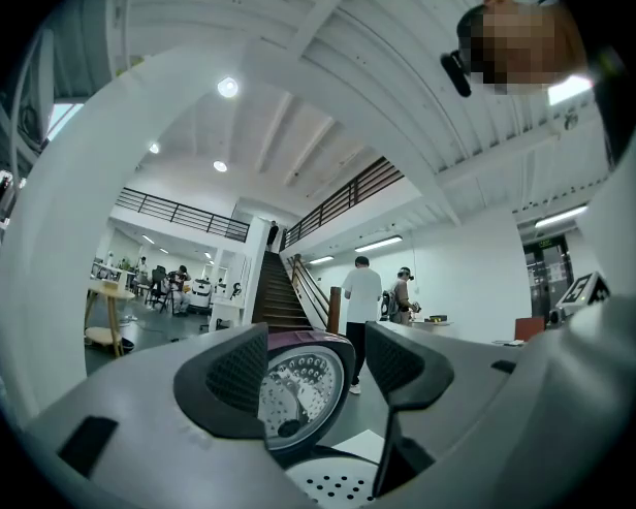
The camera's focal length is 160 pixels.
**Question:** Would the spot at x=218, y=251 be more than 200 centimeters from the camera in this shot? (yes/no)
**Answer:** yes

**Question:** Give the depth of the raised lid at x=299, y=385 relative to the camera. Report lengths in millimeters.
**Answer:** The camera is 221 millimeters from the raised lid at x=299, y=385.

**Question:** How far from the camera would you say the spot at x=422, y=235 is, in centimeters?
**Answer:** About 284.2 centimeters.

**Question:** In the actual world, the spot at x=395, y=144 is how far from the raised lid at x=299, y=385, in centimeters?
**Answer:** The distance is about 180.0 centimeters.

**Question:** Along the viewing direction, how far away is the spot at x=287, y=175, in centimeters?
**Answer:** I'd say 655.5 centimeters.

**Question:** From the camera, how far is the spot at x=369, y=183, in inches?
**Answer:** The spot at x=369, y=183 sits about 113.5 inches away.

